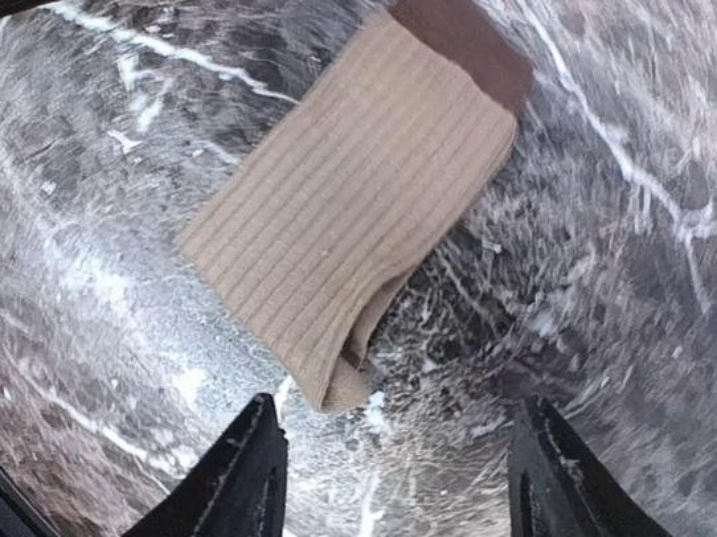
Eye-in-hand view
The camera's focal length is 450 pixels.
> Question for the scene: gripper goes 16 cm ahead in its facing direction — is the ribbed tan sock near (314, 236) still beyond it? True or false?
false
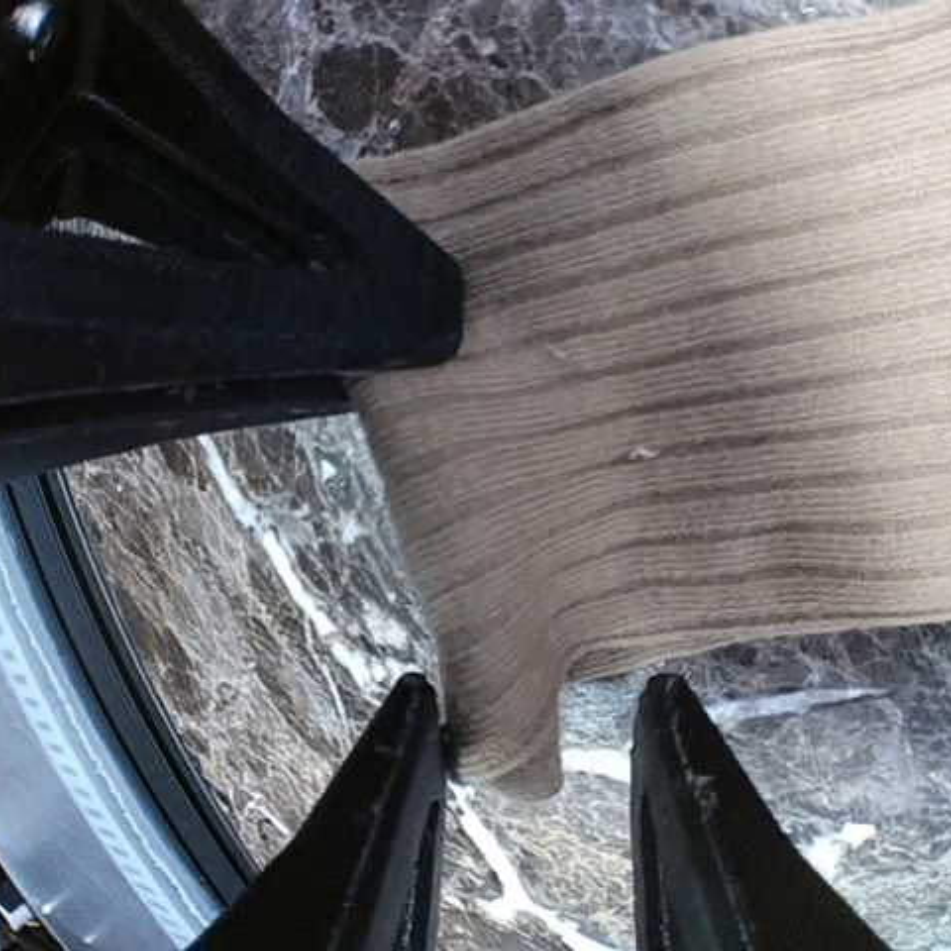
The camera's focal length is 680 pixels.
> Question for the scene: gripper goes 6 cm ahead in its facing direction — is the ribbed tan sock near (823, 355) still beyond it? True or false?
false
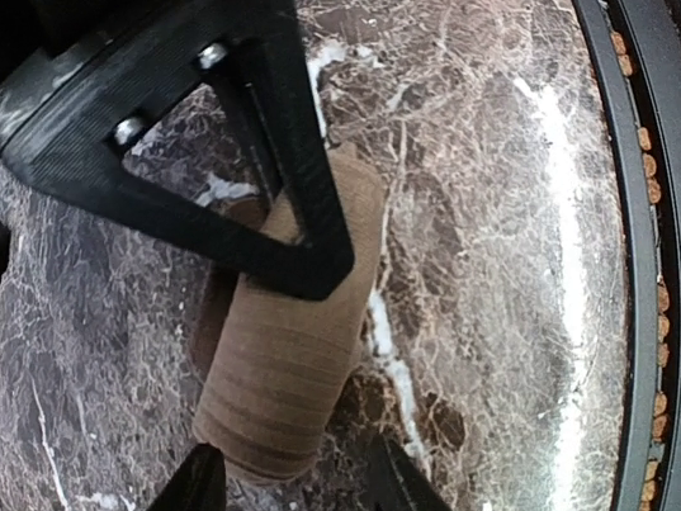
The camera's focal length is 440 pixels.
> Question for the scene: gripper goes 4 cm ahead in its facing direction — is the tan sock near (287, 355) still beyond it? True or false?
false
